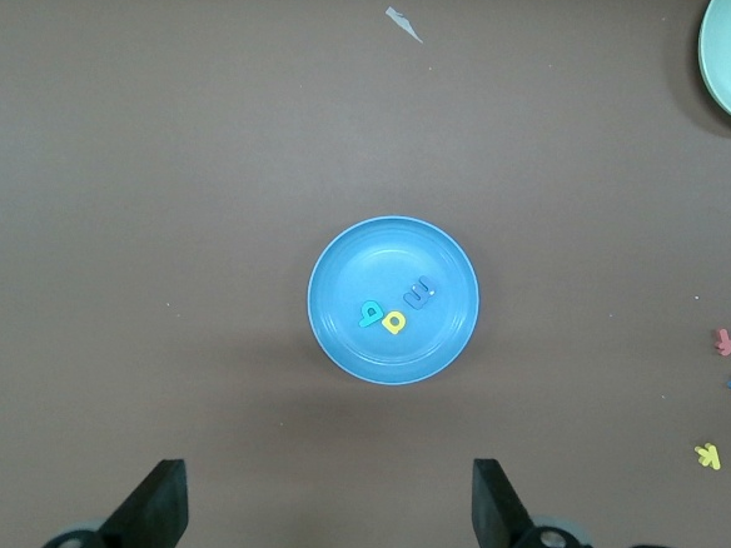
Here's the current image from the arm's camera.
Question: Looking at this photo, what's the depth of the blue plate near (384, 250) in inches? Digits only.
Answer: 22.5

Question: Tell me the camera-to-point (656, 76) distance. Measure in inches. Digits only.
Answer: 22.2

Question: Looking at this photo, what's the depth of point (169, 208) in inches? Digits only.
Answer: 22.5

